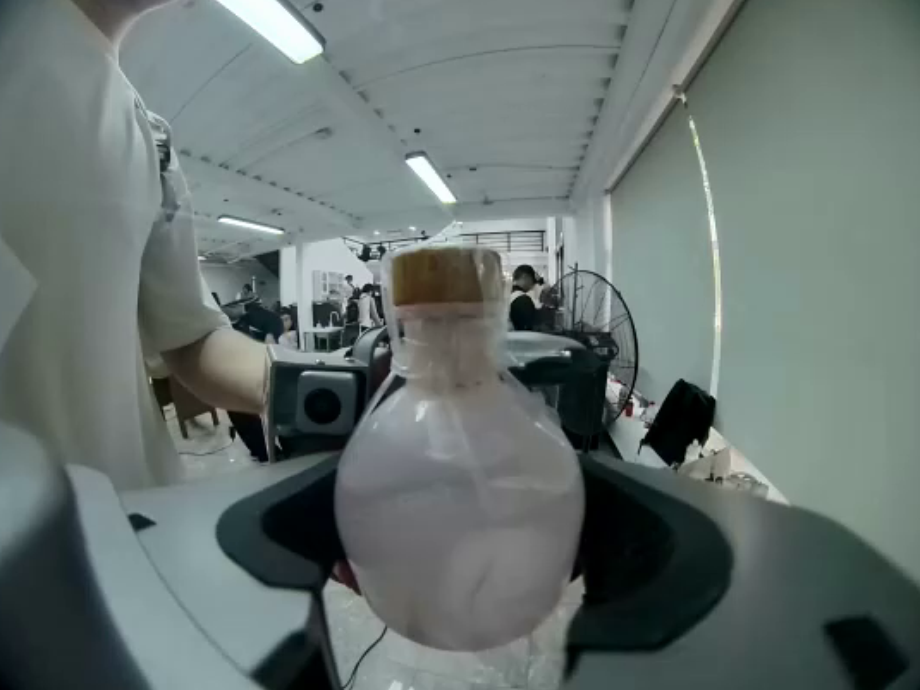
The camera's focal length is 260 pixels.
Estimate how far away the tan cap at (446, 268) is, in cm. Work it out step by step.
Real size: about 1.8 cm
Edge pixels: (446, 247), (448, 302)
Size in the image = sqrt((448 - 446)^2 + (302 - 247)^2) = 55 px
Distance = focal length * real size / size in the image = 260 * 1.8 / 55 = 8.5 cm
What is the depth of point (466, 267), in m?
0.081
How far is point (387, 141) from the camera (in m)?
2.164
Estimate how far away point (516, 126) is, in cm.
209.2
